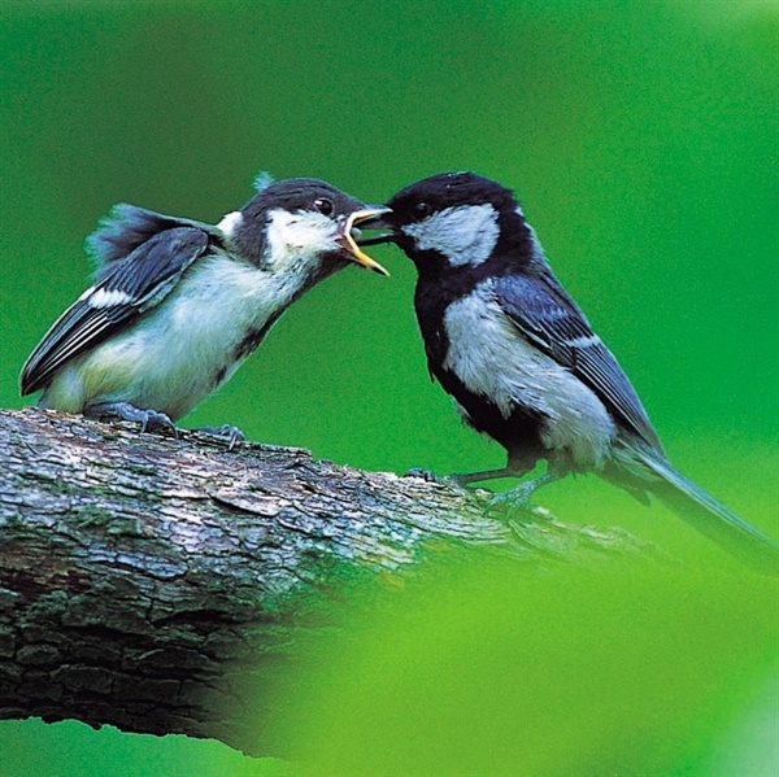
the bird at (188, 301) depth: 0.39m
